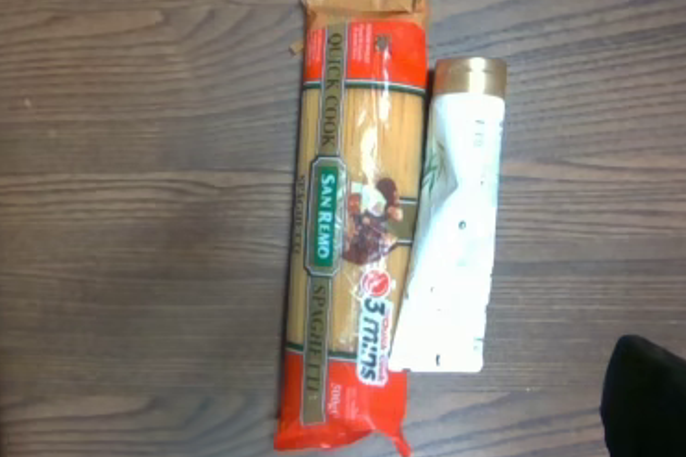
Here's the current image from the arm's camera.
How far should you strafe to line up with the long packet at column 357, row 180?

0.055 m to the right

Approach-axis distance from fingertips to the long packet at column 357, row 180, please.

0.284 m

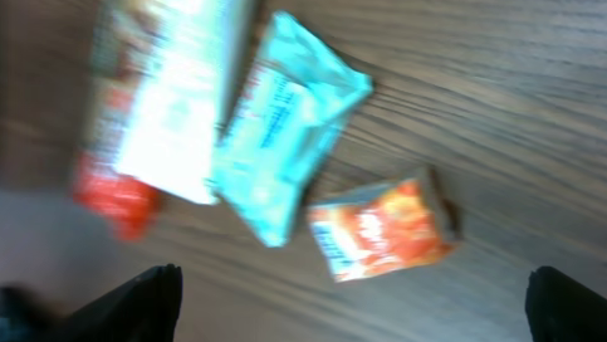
How far should you strafe to line up with the long packet at column 306, row 91?

0.028 m to the left

Approach-axis distance from fingertips to the long packet at column 306, row 91, please.

0.160 m

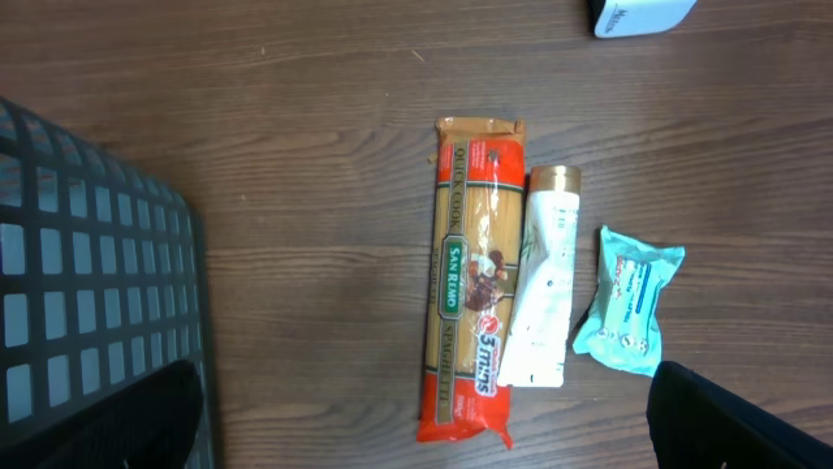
How far should you strafe to line up with the pale green wipes packet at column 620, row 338?

0.190 m to the right

Approach-axis distance from fingertips to the pale green wipes packet, please.

0.242 m

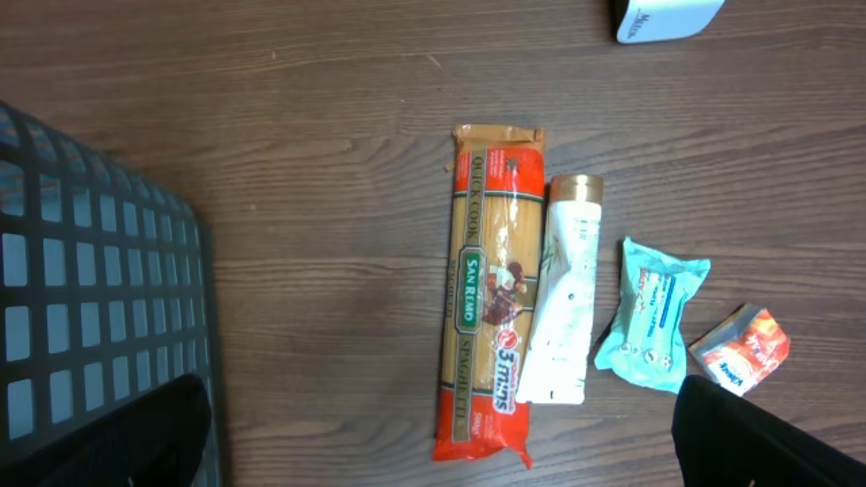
How far should you strafe to line up with the orange packet at column 744, row 346?

0.277 m to the right

Approach-axis distance from fingertips to the long spaghetti packet at column 494, row 256, please.

0.287 m

